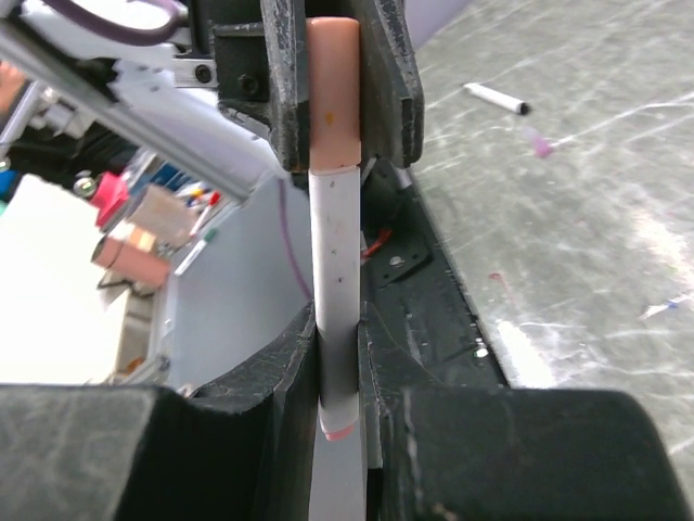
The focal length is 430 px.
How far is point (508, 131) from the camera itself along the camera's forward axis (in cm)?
46.1

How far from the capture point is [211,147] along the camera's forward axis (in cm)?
71.8

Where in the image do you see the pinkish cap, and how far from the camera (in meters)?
(333,91), 0.086 meters

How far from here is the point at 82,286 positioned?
2409mm

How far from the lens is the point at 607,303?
1.066 ft

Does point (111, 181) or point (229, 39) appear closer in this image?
point (229, 39)

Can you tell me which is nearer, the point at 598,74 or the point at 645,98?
the point at 645,98

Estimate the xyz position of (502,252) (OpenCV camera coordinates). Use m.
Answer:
(0.140, -0.006, 0.403)

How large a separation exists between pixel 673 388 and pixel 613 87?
0.28 meters

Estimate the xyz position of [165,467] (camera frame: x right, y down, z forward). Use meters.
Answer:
(-0.016, 0.018, 0.036)

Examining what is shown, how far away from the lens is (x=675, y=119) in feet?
1.15

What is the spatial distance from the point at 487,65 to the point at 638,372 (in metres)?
0.40

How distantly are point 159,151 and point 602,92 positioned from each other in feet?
2.01

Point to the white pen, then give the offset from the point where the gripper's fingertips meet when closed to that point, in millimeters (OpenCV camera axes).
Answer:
(334, 272), offset (0, -15, -37)

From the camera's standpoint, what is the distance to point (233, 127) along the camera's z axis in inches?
16.59

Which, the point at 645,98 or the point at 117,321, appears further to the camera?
the point at 117,321

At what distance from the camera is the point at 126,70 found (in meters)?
0.39

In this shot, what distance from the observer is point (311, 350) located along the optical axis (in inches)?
4.21

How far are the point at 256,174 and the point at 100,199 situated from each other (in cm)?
73.3
